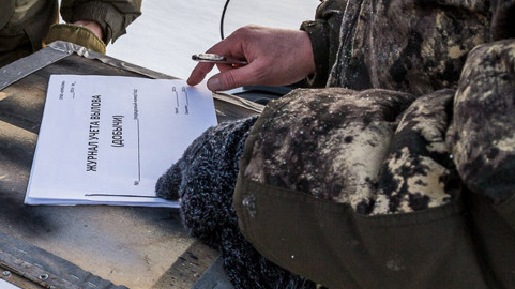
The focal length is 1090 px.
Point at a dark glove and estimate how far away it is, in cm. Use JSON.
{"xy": [222, 231], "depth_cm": 119.6}
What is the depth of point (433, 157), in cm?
97.3
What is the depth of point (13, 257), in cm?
122.9
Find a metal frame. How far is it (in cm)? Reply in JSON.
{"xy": [36, 260], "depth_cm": 123.0}
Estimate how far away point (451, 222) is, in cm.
95.7
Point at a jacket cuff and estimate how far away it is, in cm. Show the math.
Pixel: (318, 51)
Opposite edges: (316, 20), (320, 86)
Span in pixels = √((320 - 316)² + (86 - 20)²) = 66 px
Real span ≈ 9.0 cm
Distance from the camera = focal length × real span / span in pixels = 1090 × 9.0 / 66 = 148.6 cm
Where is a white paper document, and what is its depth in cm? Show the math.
Pixel: (112, 139)
Opposite edges: (31, 171), (211, 99)
Span in pixels = √((211 - 31)² + (171 - 99)²) = 194 px
Real span ≈ 25.8 cm
Distance from the camera = focal length × real span / span in pixels = 1090 × 25.8 / 194 = 145.0 cm
